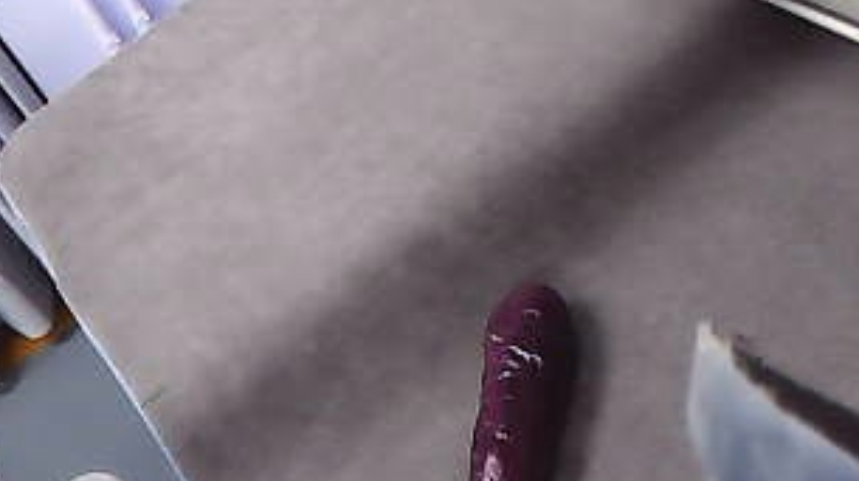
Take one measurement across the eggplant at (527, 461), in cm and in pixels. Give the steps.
Actual size ≈ 4.1 cm
Endpoints: (472, 454), (558, 465)
Size in pixels = √((558 - 472)² + (465 - 454)²) = 87 px
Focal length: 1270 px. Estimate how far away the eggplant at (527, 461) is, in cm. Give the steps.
Depth = focal length × actual size / size in pixels = 1270 × 4.1 / 87 = 59.9 cm
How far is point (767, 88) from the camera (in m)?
0.69
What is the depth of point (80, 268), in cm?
83.5
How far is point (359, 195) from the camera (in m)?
0.77
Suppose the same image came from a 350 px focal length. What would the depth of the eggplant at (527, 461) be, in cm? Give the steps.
Depth = focal length × actual size / size in pixels = 350 × 4.1 / 87 = 16.5 cm
